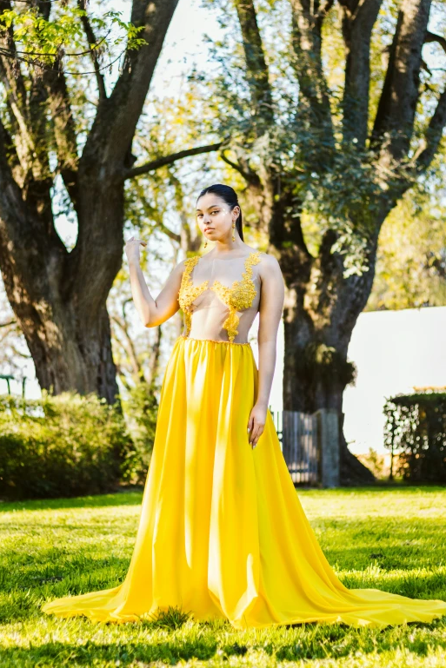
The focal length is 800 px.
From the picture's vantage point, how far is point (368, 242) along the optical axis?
13.3 meters

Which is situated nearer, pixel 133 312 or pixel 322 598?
pixel 322 598

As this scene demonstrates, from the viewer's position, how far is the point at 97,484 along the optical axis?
11.6 meters

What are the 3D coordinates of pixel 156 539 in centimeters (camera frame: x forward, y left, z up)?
(389, 33, -100)

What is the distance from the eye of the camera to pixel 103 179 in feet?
38.8

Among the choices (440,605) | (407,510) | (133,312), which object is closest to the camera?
(440,605)

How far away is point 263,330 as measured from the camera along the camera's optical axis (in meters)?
4.12

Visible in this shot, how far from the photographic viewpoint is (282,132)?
11571 millimetres

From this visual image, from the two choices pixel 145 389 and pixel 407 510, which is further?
pixel 145 389

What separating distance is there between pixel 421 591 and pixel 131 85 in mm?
8701

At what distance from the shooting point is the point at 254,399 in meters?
4.14

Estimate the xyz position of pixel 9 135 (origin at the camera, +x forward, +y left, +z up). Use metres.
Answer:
(12.68, 3.38, 3.16)

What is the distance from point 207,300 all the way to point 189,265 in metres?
0.28

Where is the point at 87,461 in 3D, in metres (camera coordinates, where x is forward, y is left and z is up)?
(11.28, 1.92, -1.81)

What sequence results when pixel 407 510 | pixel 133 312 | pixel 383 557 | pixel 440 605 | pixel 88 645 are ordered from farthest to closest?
pixel 133 312
pixel 407 510
pixel 383 557
pixel 440 605
pixel 88 645

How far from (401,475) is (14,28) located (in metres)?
9.60

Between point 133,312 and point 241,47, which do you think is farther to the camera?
point 133,312

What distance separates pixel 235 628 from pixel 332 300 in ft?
34.4

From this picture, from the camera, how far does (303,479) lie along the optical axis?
13048 mm

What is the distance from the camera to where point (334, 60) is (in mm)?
16798

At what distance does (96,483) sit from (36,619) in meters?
7.78

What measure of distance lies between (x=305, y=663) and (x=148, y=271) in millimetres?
23327

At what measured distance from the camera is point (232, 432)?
398 cm
